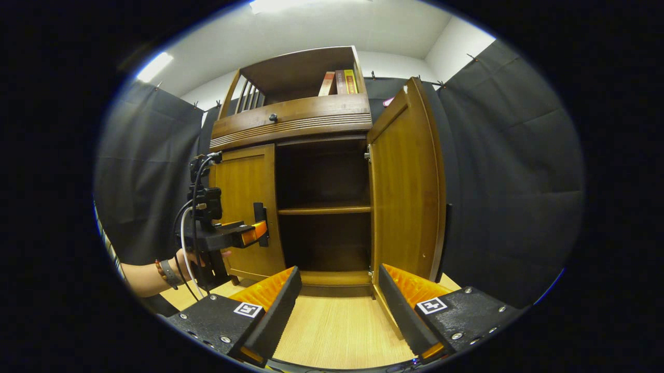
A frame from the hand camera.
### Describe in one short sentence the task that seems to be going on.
Hand-held grippers are being used to open or close the doors of a wooden cabinet.

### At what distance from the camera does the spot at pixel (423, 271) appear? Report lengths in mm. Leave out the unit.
152

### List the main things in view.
wooden cabinet, books, grippers, person's arm, black curtains

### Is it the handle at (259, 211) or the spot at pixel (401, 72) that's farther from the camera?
spot at pixel (401, 72)

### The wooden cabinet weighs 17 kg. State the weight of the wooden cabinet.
17 kg

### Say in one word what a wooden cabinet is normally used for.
storage

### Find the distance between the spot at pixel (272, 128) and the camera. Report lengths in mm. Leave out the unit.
459

